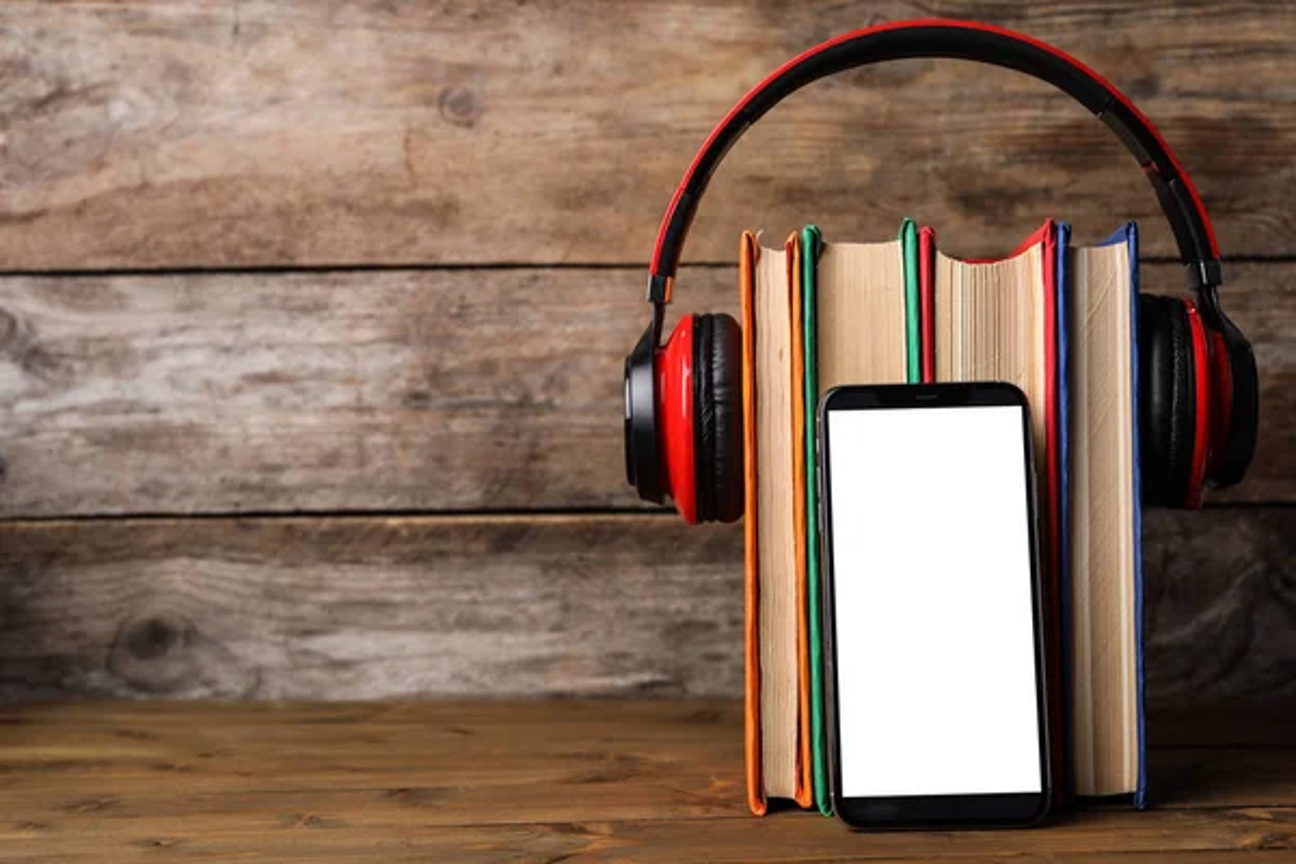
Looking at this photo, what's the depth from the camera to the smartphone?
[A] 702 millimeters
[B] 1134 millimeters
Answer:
A
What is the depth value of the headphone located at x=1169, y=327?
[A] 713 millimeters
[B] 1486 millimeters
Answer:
A
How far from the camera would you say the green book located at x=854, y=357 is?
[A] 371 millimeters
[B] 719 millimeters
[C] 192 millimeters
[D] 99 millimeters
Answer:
B
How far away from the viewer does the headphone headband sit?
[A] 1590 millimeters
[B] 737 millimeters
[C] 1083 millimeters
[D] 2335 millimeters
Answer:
B
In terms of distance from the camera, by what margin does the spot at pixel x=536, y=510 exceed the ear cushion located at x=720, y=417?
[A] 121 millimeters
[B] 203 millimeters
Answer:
B
